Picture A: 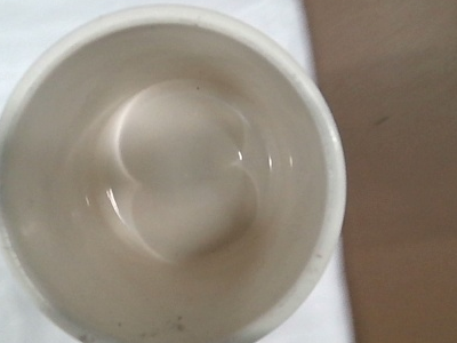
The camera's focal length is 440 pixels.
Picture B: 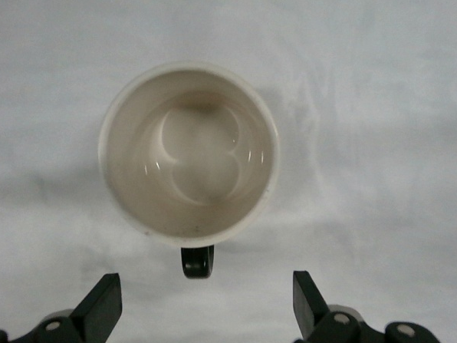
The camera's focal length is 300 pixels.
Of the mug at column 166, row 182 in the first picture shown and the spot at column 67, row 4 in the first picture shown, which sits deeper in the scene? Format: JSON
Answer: {"result": "spot at column 67, row 4 in the first picture shown"}
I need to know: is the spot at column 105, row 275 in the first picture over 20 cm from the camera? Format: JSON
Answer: {"result": false}
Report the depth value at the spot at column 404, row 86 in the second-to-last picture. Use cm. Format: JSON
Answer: {"result_cm": 30.6}
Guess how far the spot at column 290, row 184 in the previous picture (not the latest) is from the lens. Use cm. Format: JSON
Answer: {"result_cm": 15.9}
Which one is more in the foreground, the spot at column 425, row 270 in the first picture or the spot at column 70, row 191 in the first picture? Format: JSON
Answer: {"result": "spot at column 70, row 191 in the first picture"}
